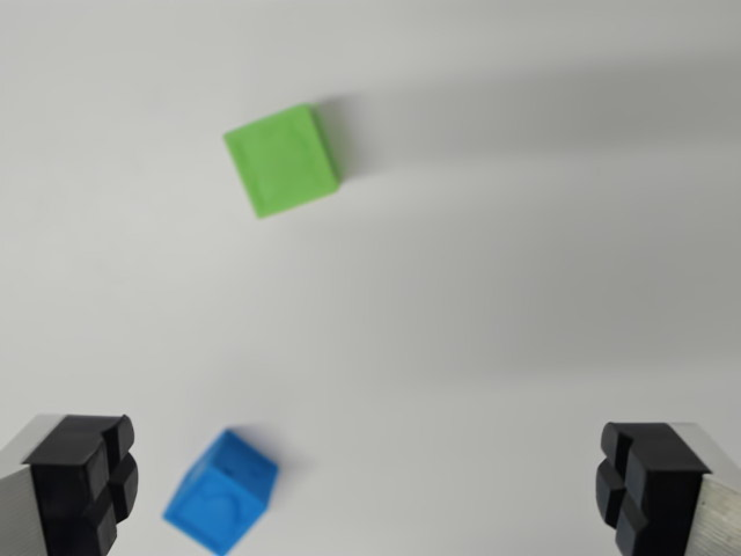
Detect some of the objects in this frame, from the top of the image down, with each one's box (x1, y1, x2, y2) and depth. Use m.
1. green cube: [225, 104, 339, 218]; 0.358 m
2. blue cube: [164, 431, 278, 555]; 0.406 m

